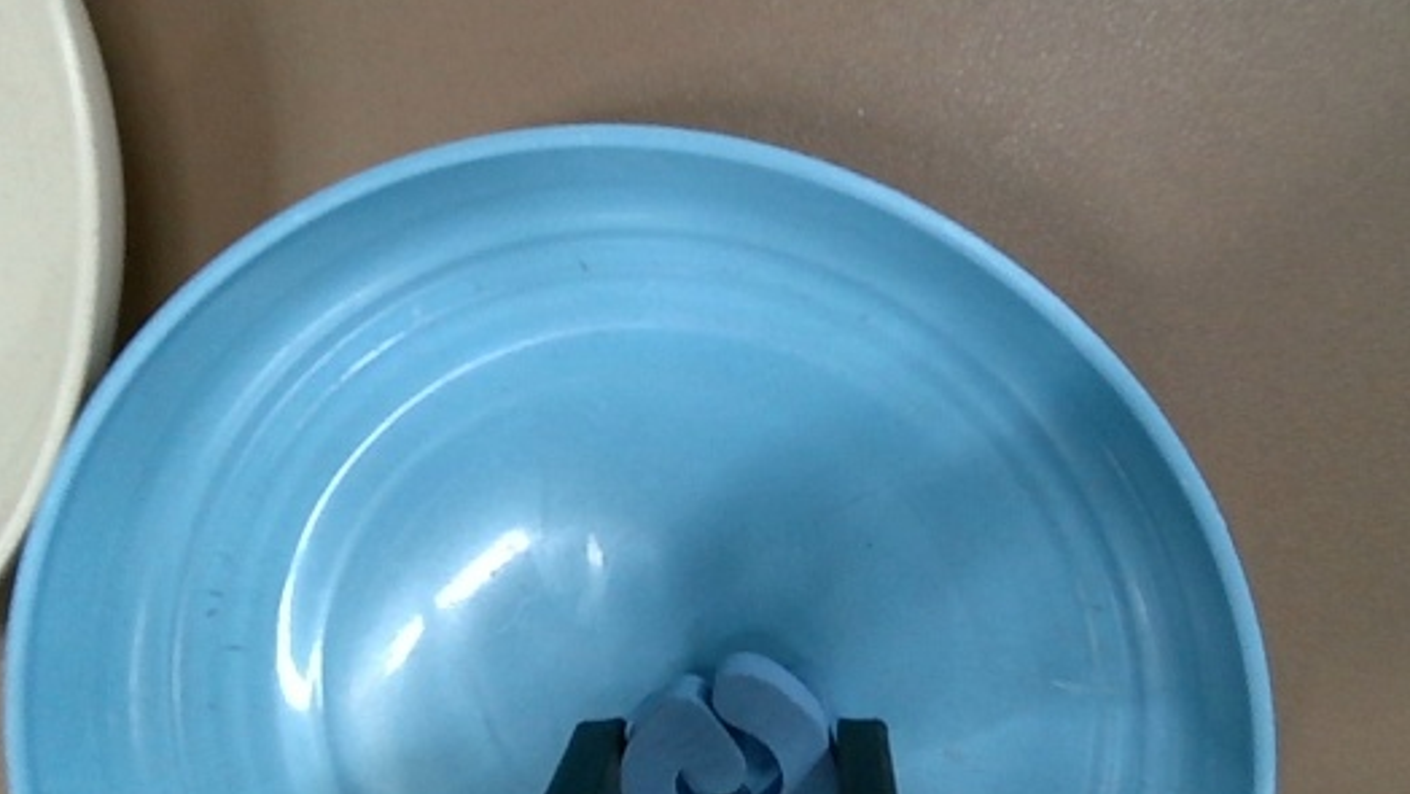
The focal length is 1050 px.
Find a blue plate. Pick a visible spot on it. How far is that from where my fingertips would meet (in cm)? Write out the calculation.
Where the fingertips would meet: pixel (728, 776), depth: about 16.4 cm
Blue plate: pixel (542, 421), depth: about 17.9 cm
Ahead = object depth - fingertip depth = 17.9 - 16.4 = 1.5 cm
Right of the fingertips: about -3.3 cm
Down from the fingertips: about -5.6 cm
Distance = sqrt(ahead^2 + right^2 + down^2) = sqrt(1.5^2 + (-3.3)^2 + (-5.6)^2) = 6.7 cm
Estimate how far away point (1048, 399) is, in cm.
16.1
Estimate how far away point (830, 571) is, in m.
0.178
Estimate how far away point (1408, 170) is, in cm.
16.7
